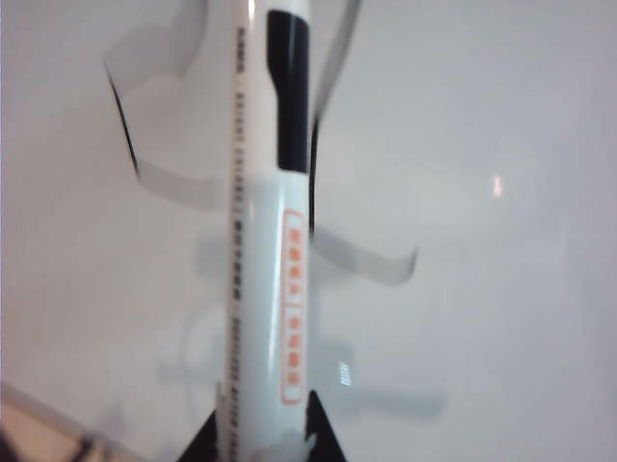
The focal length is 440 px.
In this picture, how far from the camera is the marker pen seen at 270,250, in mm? 80 mm
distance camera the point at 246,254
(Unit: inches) 3.2 in
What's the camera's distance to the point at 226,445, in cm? 7.8 cm
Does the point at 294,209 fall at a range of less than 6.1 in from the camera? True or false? true
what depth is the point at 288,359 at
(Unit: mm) 80 mm
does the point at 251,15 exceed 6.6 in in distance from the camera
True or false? false
